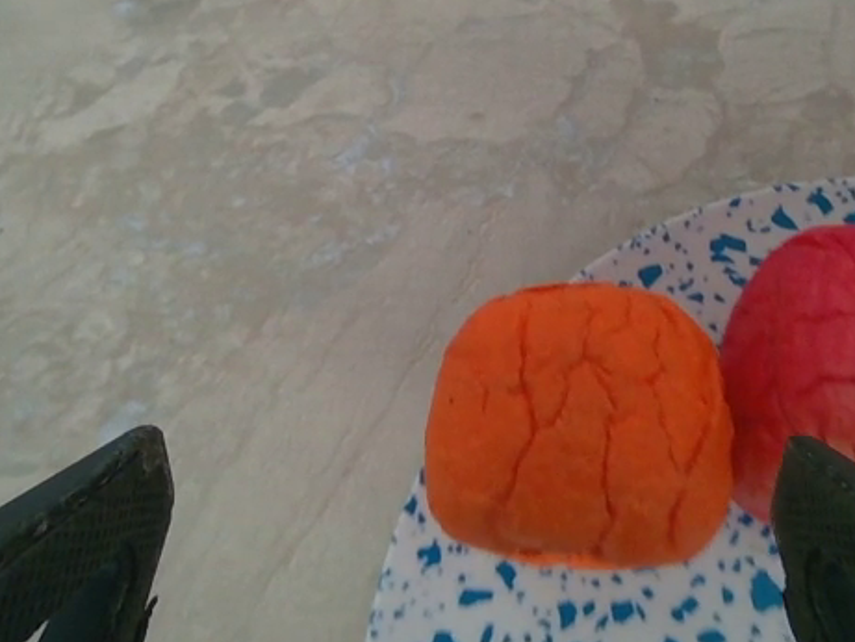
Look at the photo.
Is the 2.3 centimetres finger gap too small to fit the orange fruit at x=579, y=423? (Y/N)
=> Y
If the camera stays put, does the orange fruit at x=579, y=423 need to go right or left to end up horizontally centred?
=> left
